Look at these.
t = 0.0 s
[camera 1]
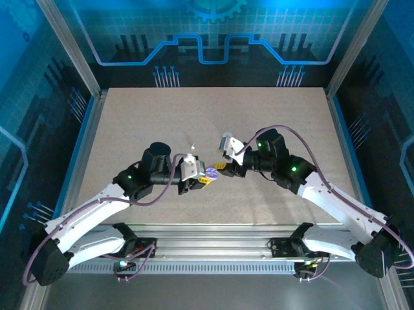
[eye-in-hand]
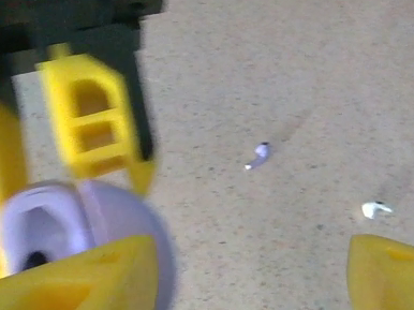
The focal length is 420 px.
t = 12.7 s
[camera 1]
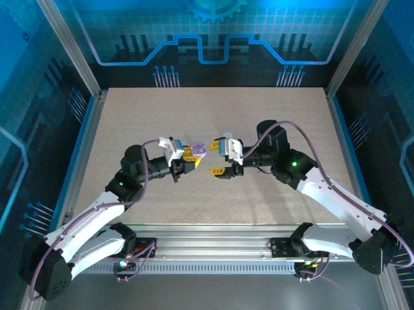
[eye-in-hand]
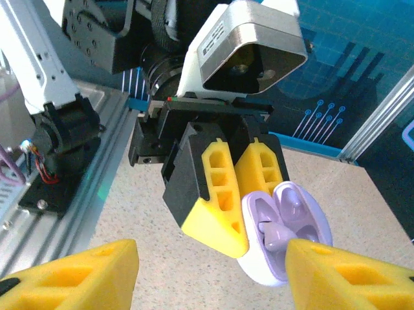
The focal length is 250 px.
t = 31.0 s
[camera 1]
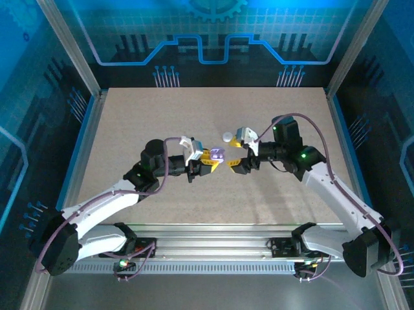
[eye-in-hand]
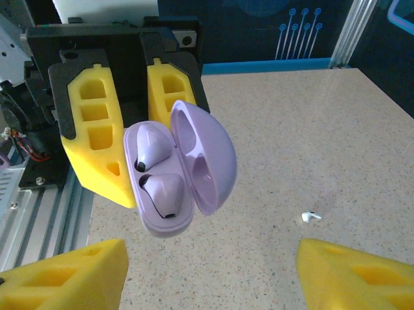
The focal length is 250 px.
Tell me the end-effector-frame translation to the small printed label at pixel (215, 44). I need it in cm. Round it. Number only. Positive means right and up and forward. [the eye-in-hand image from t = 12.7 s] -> 0, 7, 6
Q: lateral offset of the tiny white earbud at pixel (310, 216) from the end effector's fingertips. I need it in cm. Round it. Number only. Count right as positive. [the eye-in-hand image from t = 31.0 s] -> 16
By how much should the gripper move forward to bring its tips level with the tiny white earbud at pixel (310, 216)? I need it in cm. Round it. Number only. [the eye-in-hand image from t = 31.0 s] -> 25
